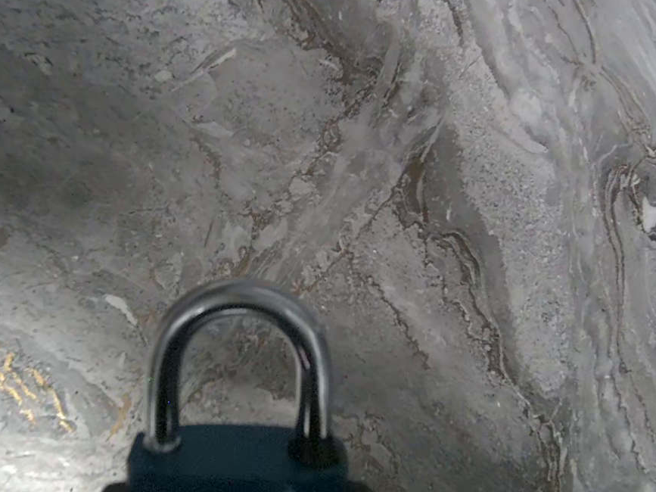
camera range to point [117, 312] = 0.170 m.
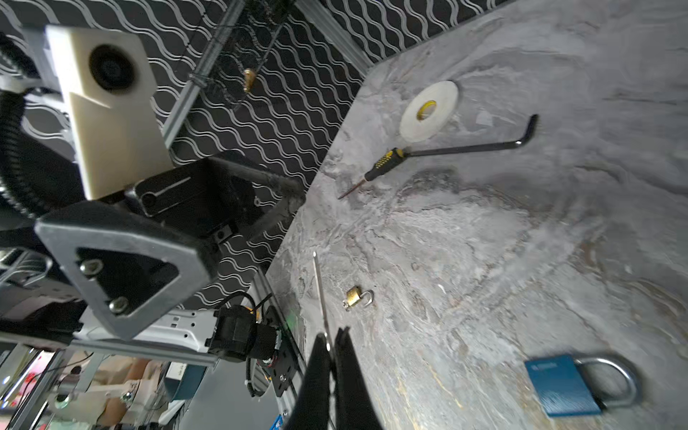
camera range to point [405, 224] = 0.400 m.
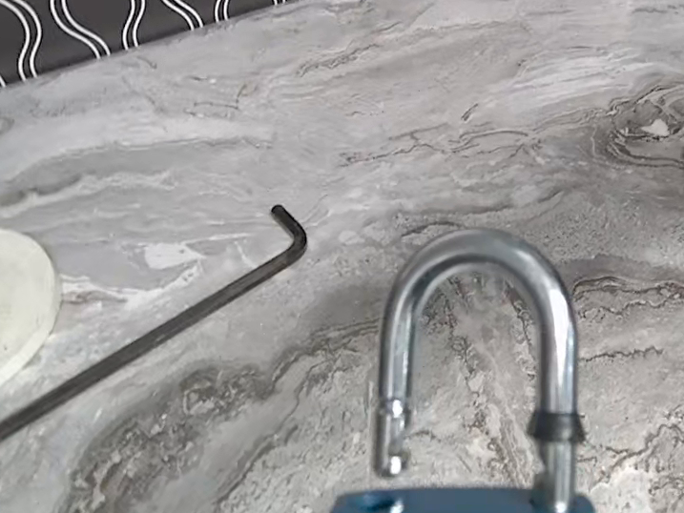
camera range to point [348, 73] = 0.530 m.
